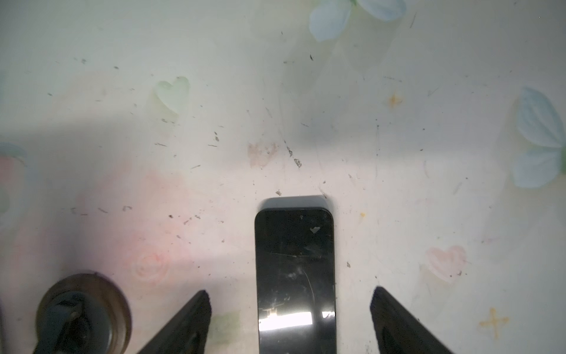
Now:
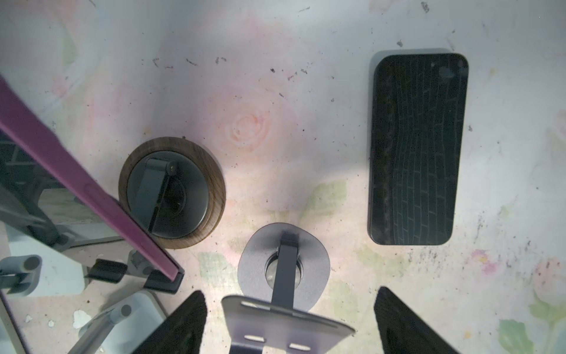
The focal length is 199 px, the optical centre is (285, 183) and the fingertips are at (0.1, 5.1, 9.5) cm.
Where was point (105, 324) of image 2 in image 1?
out of view
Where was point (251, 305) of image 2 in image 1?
out of view
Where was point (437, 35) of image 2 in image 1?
[310, 185]
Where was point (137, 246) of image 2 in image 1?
out of view
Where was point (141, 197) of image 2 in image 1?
[42, 344]
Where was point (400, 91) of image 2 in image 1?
[276, 239]
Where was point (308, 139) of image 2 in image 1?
[203, 275]
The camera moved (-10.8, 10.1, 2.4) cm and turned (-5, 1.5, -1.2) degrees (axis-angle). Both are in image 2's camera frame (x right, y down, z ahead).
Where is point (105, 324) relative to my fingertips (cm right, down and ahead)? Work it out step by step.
Same point in image 1: out of view, so can't triangulate
Depth by eye ≈ 16.7 cm
Right of the camera ≈ -15.2 cm
Down from the camera ≈ 11.0 cm
From the fingertips = (right, down, depth) - fingertips = (-15.2, 11.0, 16.7) - (0.1, 5.1, 9.5) = (-15.3, 5.9, 7.2) cm
Would the fingertips close on that exact spot? no
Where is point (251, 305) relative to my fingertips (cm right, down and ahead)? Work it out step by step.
Same point in image 1: out of view, so can't triangulate
Depth by eye ≈ 8.5 cm
Right of the camera ≈ -1.5 cm
Down from the camera ≈ 4.8 cm
From the fingertips = (right, down, depth) - fingertips = (-1.5, 4.8, 8.5) - (0.1, 5.1, 9.5) = (-1.6, -0.3, -1.0) cm
Would the fingertips close on that exact spot? yes
